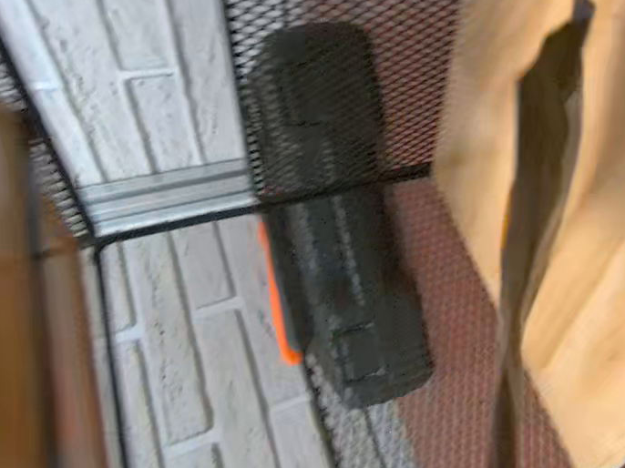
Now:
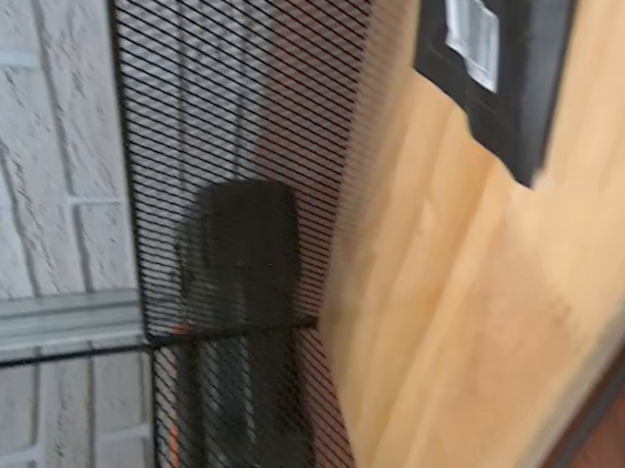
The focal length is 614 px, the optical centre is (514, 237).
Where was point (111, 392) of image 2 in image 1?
[196, 268]
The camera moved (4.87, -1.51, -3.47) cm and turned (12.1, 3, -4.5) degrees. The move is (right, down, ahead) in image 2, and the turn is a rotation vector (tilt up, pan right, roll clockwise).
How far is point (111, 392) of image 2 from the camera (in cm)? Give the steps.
Match in image 1: (196, 268)
Lens distortion: small, but non-square pixels can throw off triangulation
Depth ≈ 61.4 cm
